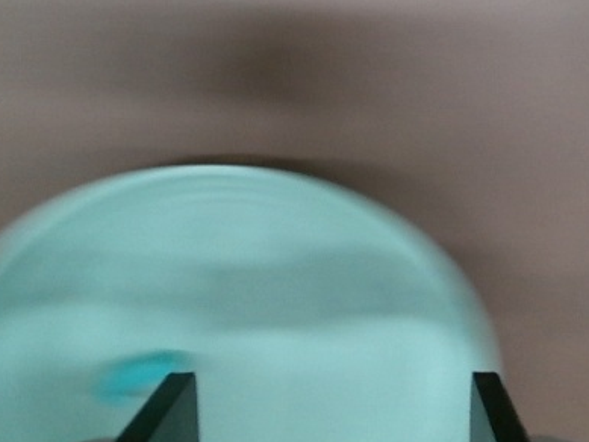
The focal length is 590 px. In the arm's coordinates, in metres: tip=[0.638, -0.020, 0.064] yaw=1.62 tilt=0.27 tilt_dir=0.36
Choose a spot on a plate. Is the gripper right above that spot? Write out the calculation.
Plate: pixel (262, 258)
Spot straight below the gripper: (329, 277)
Error right in the image ≈ -0.025 m
Error up in the image ≈ 0.010 m
Image right, in the arm's axes = (cos(yaw), sin(yaw)) = (cos(1.62), sin(1.62)) = (-0.049, 0.999)
Image up, in the arm's axes = (-sin(yaw), cos(yaw)) = (-0.999, -0.049)
Move = error right × image right + error up × image up = -0.025 × (-0.049, 0.999) + 0.010 × (-0.999, -0.049) = (-0.009, -0.025) m
Target = tip + move = (0.638, -0.020) + (-0.009, -0.025) = (0.629, -0.045) m
Length of the move = √((-0.009)² + (-0.025)²) = 0.027 m
Lined up (within 0.02 m)? 0.027 ≥ 0.02, so no
